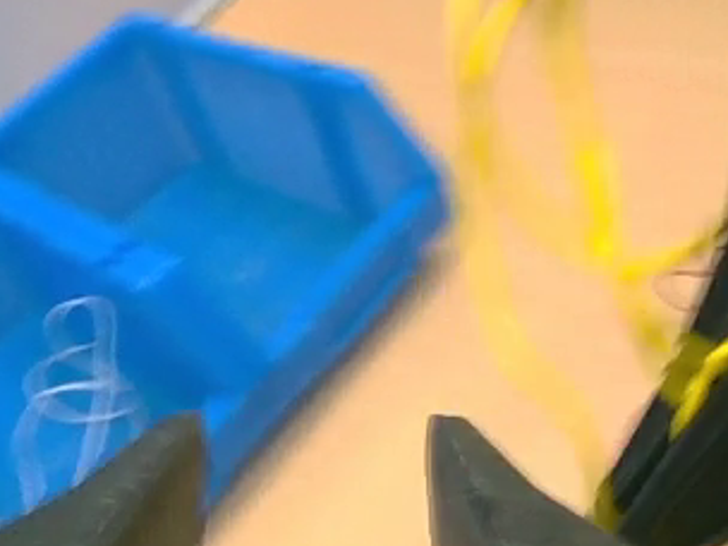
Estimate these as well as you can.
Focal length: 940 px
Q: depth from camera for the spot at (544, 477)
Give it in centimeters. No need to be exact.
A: 42
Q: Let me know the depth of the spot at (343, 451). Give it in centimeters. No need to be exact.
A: 46
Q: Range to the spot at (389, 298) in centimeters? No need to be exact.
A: 50
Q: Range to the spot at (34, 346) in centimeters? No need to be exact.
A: 57
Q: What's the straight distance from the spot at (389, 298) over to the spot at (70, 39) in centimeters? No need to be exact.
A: 39
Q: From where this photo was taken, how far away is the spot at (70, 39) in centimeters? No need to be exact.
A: 73
